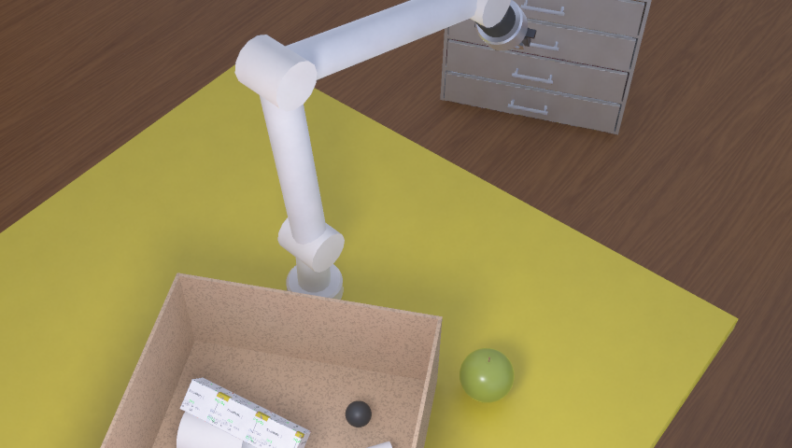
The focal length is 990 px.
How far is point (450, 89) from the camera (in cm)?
306.7
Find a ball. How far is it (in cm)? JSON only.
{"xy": [358, 413], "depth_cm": 146.5}
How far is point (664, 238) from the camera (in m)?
2.755
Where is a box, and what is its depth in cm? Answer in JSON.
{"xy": [241, 417], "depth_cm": 134.6}
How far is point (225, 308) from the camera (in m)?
1.507
